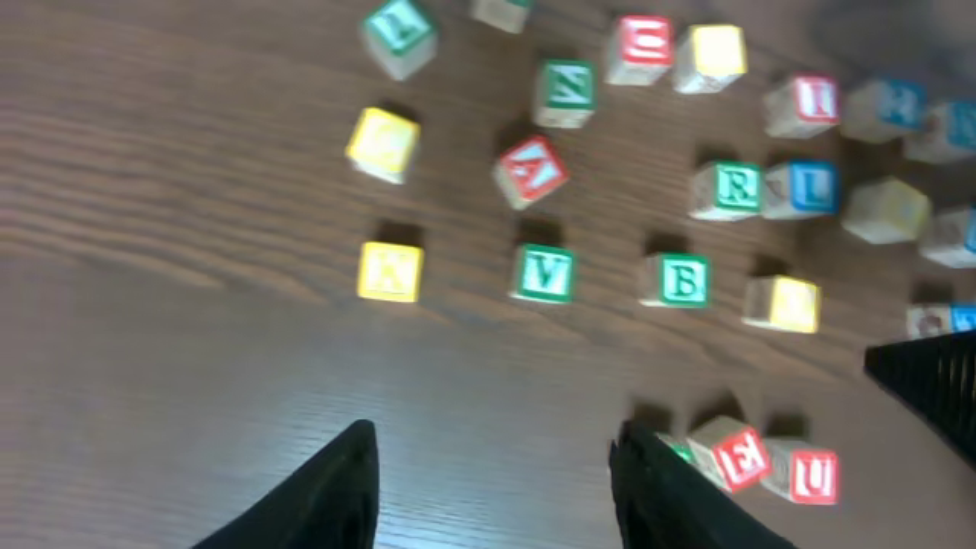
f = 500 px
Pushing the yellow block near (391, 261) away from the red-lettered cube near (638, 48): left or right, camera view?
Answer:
Left
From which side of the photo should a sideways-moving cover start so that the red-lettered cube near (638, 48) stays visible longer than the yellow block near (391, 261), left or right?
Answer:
Left
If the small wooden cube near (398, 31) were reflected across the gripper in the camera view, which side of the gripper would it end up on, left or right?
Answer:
Right
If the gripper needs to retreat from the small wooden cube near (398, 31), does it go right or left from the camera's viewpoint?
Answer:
Right
